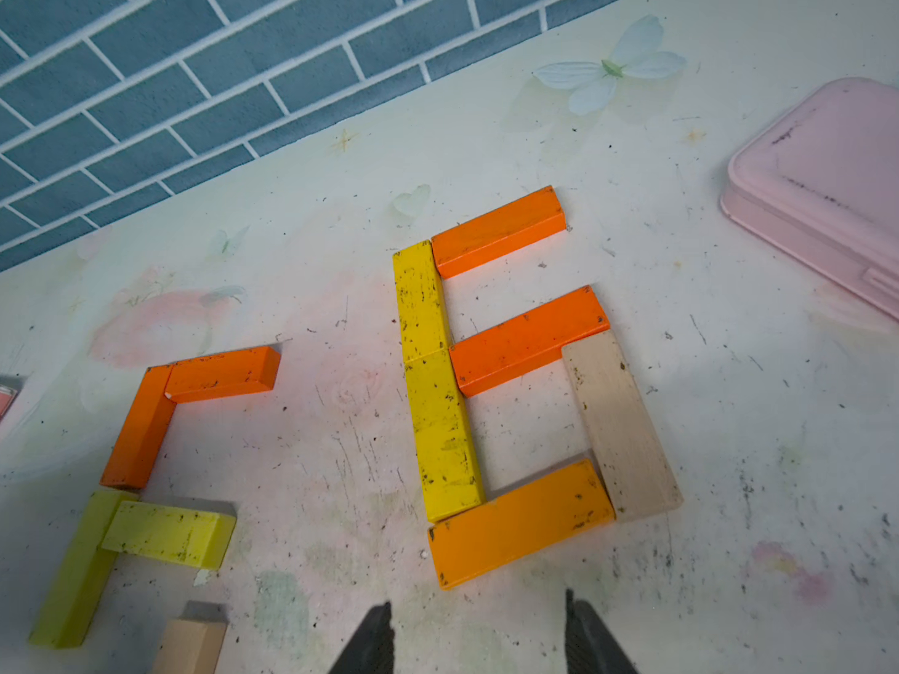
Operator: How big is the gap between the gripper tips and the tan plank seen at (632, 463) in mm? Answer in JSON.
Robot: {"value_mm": 124}
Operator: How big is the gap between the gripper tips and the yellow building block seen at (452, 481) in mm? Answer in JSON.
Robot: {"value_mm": 120}
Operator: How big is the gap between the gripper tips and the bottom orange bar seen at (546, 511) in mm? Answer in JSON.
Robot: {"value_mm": 107}
